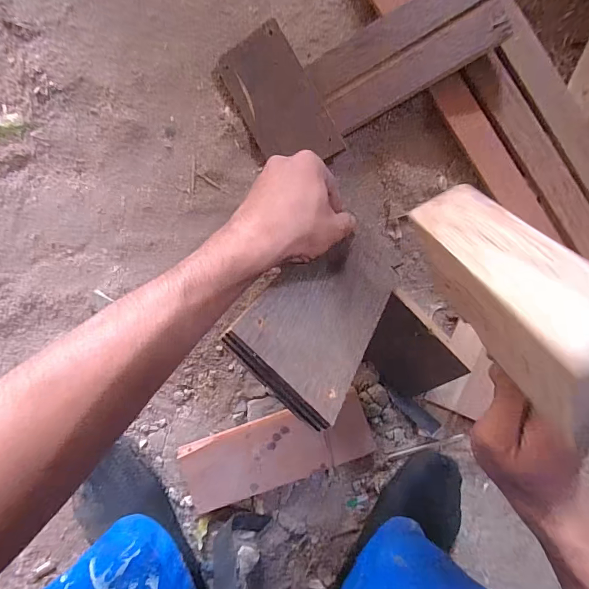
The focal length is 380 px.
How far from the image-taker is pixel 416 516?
44.7cm

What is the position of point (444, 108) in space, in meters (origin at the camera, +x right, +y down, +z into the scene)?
(0.163, -0.202, 0.414)

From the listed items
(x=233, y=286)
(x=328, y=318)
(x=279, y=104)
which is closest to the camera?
(x=233, y=286)

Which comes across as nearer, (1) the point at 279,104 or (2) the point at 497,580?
(1) the point at 279,104

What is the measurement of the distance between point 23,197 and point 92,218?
0.253 feet

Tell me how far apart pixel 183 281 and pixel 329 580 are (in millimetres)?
436

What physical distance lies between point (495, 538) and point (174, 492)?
391 mm

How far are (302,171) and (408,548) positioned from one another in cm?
36.4

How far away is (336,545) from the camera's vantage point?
0.451 m

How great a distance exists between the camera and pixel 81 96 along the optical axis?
0.417 meters

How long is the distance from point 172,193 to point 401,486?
430mm

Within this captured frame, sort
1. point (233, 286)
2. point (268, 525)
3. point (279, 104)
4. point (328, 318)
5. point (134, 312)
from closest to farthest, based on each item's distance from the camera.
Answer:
point (134, 312) < point (233, 286) < point (328, 318) < point (279, 104) < point (268, 525)

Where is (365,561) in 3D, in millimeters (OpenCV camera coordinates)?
(73, 275, 394)

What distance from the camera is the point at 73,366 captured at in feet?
0.589

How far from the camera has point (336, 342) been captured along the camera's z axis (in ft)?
0.846

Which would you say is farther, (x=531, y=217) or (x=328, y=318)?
(x=531, y=217)

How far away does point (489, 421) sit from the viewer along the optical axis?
24.2 cm

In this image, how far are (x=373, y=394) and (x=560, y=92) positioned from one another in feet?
1.279

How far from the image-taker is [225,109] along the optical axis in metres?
0.419

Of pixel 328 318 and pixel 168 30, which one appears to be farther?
pixel 168 30

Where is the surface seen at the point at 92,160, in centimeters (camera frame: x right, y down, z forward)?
(-22.3, -14.8, 42.3)

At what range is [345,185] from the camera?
430 mm

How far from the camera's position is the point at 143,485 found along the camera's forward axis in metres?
0.426
